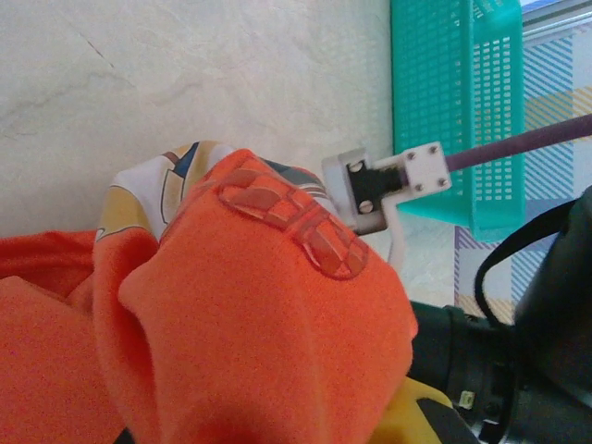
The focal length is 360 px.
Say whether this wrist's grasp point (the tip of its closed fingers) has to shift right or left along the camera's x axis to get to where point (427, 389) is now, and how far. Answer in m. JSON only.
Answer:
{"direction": "right", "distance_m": 0.024}

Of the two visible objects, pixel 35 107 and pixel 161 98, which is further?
pixel 161 98

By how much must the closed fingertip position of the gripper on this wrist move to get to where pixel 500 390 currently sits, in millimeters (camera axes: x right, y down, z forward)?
(85, 33, 54)

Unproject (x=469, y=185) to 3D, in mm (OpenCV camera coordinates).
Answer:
(183, -39, 371)

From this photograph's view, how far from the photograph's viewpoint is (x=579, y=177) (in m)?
0.57

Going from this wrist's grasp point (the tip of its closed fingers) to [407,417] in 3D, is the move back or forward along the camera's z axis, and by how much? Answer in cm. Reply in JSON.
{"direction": "back", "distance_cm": 3.5}

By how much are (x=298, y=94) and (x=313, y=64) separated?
40 mm

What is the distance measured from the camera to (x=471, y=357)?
0.15 meters

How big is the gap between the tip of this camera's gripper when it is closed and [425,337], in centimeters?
8.9

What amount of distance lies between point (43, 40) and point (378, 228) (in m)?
0.19

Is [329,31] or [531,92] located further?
[531,92]

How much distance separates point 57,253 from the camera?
17.8 cm

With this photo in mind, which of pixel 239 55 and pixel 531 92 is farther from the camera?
pixel 531 92

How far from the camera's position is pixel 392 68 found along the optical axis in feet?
1.50

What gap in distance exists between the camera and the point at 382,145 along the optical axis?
0.44 meters

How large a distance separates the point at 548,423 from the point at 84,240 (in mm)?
219

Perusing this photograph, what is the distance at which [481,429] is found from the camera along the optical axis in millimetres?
152

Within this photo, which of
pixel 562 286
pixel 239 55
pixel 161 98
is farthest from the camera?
pixel 239 55

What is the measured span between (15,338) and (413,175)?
181 mm

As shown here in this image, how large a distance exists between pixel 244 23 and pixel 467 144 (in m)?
0.25

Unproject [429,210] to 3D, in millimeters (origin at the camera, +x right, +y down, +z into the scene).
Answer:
(163, -15, 424)

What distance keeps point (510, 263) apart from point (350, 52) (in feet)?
1.57

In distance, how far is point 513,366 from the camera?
0.484 feet

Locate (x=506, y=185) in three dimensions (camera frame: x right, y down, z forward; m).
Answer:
(0.335, -0.059, 0.560)

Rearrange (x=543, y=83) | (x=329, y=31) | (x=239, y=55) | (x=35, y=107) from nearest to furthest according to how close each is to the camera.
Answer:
(x=35, y=107), (x=239, y=55), (x=329, y=31), (x=543, y=83)

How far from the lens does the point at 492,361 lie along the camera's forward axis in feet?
0.50

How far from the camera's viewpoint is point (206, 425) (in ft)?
0.19
